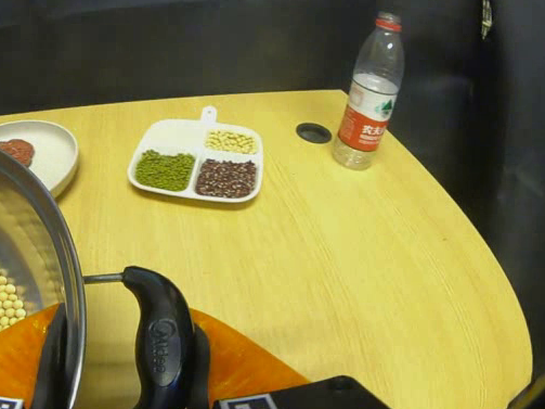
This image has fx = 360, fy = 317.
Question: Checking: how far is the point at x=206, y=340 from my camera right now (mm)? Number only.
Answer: 119

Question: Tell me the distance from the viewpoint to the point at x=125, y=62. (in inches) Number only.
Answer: 19.8

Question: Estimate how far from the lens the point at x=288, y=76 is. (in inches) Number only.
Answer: 25.4

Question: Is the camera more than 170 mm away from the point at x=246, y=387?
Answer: no

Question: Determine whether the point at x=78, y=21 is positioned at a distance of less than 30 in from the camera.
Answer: yes

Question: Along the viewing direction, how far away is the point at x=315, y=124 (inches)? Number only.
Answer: 22.5

